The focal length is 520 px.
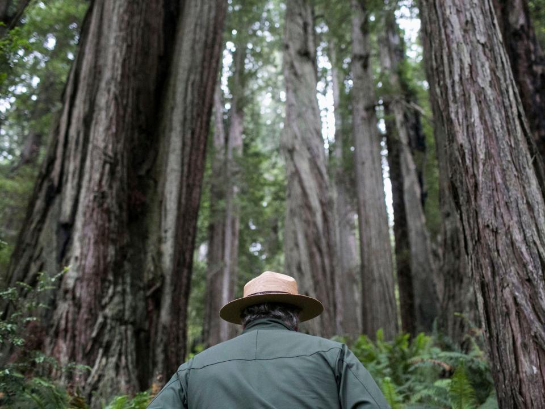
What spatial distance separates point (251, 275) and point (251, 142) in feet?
19.6

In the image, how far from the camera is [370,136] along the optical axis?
1320cm

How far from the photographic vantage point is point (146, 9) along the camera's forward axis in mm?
7219

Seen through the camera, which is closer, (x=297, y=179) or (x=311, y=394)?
(x=311, y=394)

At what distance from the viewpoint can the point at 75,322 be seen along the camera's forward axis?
17.0 ft

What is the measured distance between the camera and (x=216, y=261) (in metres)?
17.2

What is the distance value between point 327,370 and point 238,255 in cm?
2010

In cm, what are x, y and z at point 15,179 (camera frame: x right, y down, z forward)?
(-603, -58, 1212)

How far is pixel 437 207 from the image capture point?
16219 millimetres

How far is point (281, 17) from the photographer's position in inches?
828

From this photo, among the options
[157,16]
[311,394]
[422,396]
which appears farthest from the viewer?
[157,16]

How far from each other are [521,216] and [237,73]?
17374mm

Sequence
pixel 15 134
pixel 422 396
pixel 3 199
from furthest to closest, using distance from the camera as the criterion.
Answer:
1. pixel 15 134
2. pixel 3 199
3. pixel 422 396

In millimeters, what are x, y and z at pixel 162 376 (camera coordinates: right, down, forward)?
(-1226, 1923, 5770)

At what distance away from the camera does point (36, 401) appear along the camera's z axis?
12.3 ft

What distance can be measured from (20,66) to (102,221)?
2.81m

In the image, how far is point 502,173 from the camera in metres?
3.55

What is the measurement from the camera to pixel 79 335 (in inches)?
202

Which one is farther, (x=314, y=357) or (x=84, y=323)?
(x=84, y=323)

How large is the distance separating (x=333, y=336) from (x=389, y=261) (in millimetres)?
4085

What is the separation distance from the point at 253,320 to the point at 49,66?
1302 cm

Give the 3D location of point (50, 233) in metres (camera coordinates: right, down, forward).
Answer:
(-2.44, 0.32, 5.68)
